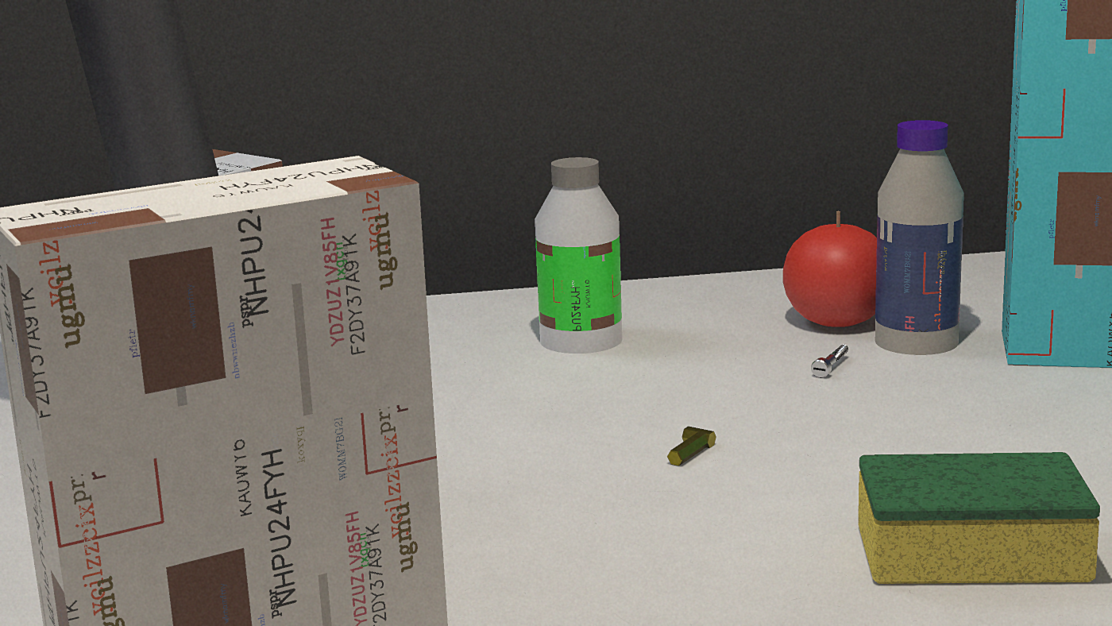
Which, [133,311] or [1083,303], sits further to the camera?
[1083,303]

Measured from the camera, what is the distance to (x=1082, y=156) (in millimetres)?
953

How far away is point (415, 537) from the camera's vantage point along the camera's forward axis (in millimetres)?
662

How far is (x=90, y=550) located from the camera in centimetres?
59.7

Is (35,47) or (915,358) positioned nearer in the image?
(915,358)

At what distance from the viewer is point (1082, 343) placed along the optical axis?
38.81 inches

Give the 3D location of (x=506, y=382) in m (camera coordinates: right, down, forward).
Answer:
(-0.030, 0.042, 1.005)

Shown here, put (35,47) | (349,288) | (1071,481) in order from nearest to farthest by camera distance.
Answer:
(349,288) < (1071,481) < (35,47)

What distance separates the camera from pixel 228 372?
0.606 metres

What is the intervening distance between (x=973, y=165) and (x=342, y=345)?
832mm

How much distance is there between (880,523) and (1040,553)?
0.234 feet

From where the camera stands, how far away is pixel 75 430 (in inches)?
22.97

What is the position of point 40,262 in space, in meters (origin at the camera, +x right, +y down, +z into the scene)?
(-0.176, -0.017, 0.563)

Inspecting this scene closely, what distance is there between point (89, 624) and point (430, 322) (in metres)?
0.540

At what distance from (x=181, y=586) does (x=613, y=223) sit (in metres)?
0.483

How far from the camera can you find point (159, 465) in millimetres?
602

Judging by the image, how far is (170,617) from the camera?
0.619 metres
